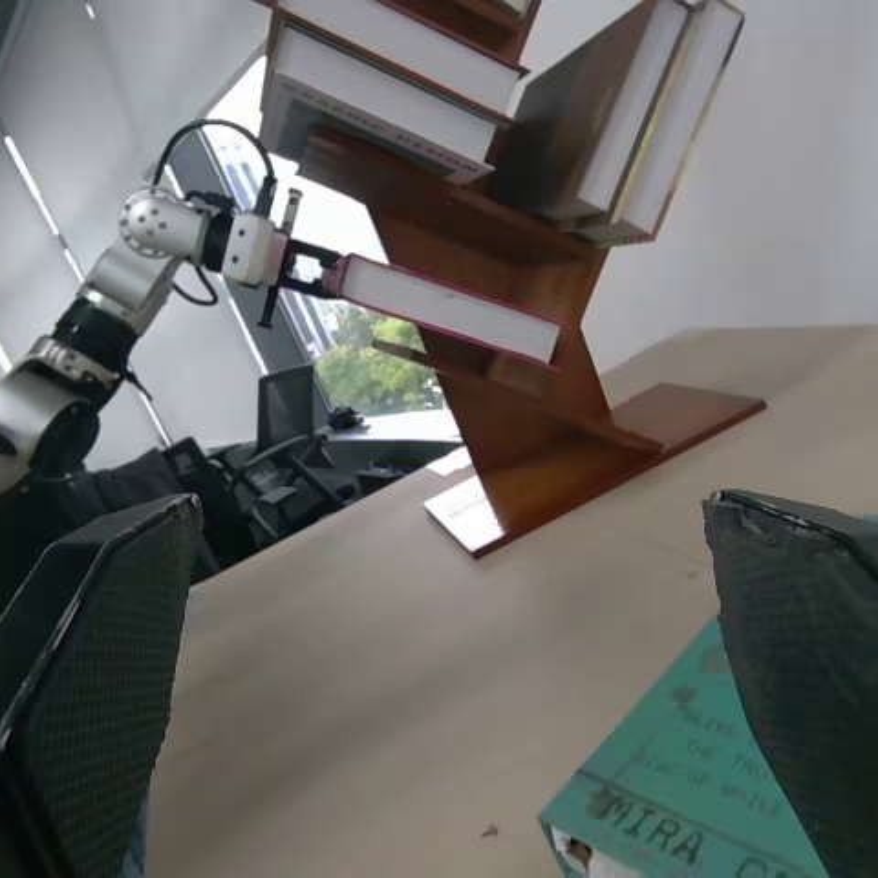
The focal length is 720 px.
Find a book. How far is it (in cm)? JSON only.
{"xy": [450, 308], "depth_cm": 49.5}
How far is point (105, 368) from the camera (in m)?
0.56
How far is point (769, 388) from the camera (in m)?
0.62
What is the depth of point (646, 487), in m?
0.56
